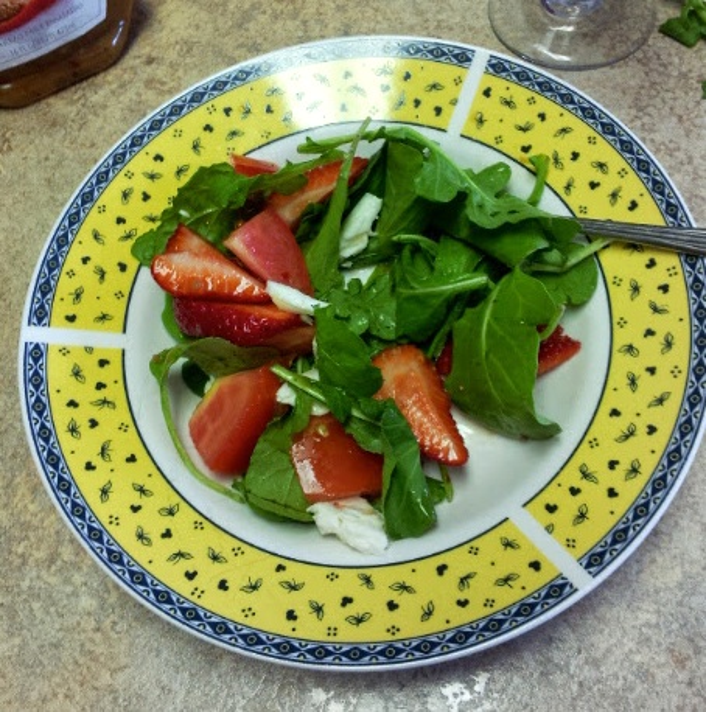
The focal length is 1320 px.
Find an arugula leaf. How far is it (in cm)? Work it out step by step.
Position in the image: (218, 202)
Endpoints: (132, 244), (338, 151)
Apparent span = sqrt((338 - 132)^2 + (244 - 151)^2) = 226 px
Actual span: about 8.5 cm
Depth = focal length * actual span / apparent span = 1320 * 8.5 / 226 = 49.6 cm
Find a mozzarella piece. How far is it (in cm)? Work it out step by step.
Position in the image: (352, 524)
Endpoints: (311, 506), (387, 541)
Apparent span = sqrt((387 - 311)^2 + (541 - 506)^2) = 84 px
Actual span: about 2.9 cm
Depth = focal length * actual span / apparent span = 1320 * 2.9 / 84 = 45.6 cm
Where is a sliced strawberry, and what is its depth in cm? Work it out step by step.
Position in the image: (244, 324)
Endpoints: (174, 311), (313, 336)
Apparent span = sqrt((313 - 174)^2 + (336 - 311)^2) = 141 px
Actual span: about 5.2 cm
Depth = focal length * actual span / apparent span = 1320 * 5.2 / 141 = 48.7 cm
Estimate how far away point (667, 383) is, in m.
0.451
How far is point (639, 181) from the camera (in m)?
0.487
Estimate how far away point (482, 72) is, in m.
0.519
